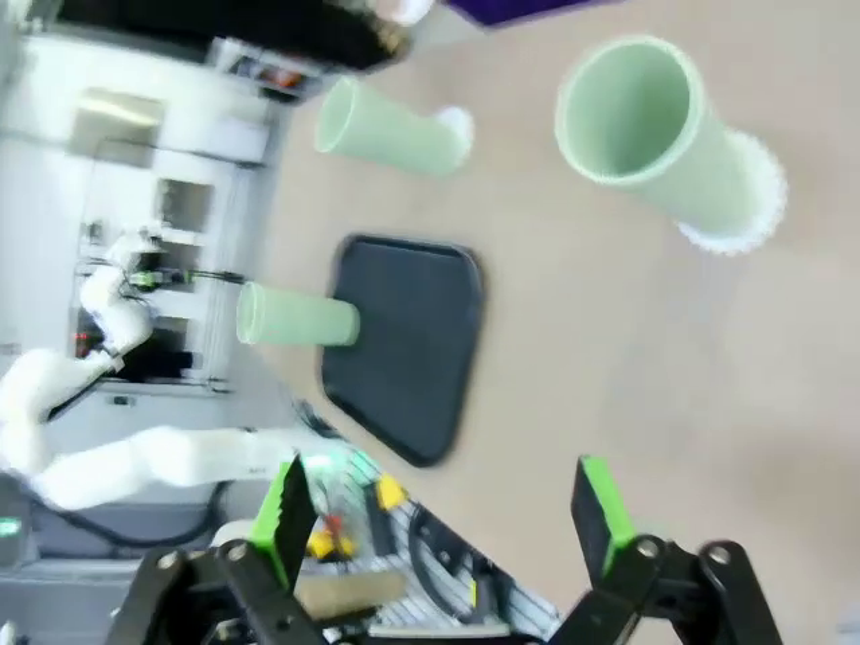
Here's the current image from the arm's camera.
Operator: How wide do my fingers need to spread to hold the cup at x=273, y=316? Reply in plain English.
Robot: That'd be about 7.2 cm.
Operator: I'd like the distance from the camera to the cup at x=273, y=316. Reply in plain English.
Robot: Looks like 62.8 cm.
